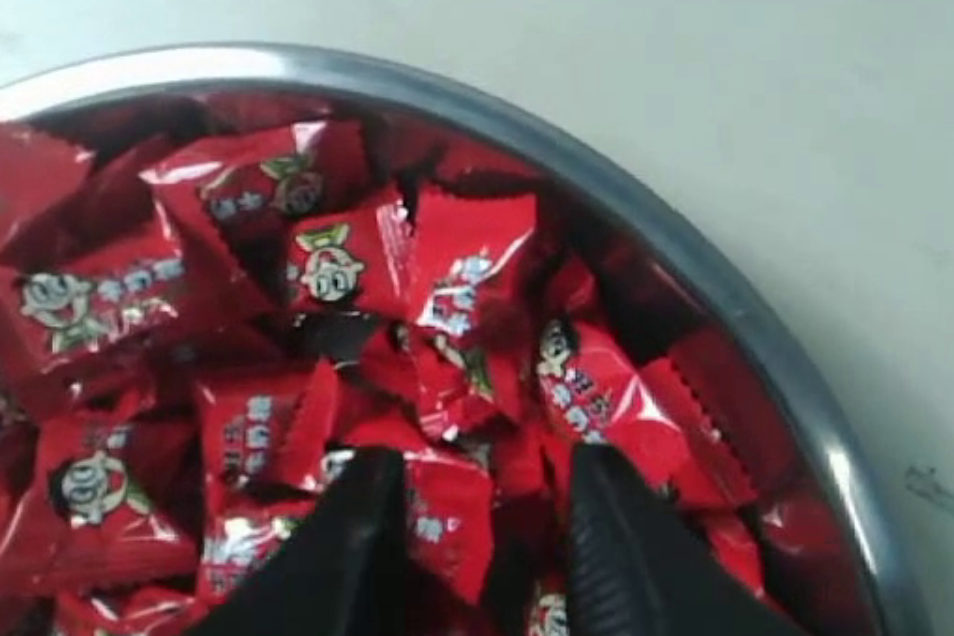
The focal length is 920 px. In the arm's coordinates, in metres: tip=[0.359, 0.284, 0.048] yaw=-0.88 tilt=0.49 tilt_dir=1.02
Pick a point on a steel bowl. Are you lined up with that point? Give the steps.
Steel bowl: at (664, 271)
Where the gripper would land: (525, 470)
Gap right in the image ≈ 0.024 m
Gap up in the image ≈ 0.034 m
Image right, in the arm's axes = (cos(yaw), sin(yaw)) = (cos(-0.88), sin(-0.88)) = (0.637, -0.771)
Image up, in the arm's axes = (-sin(yaw), cos(yaw)) = (0.771, 0.637)
Move = gap right × image right + gap up × image up = 0.024 × (0.637, -0.771) + 0.034 × (0.771, 0.637) = (0.042, 0.003) m
Goal = tip + move = (0.359, 0.284) + (0.042, 0.003) = (0.401, 0.287) m
Distance to move = √(0.042² + 0.003²) = 0.042 m
Lined up (within 0.02 m)? 0.042 ≥ 0.02, so no
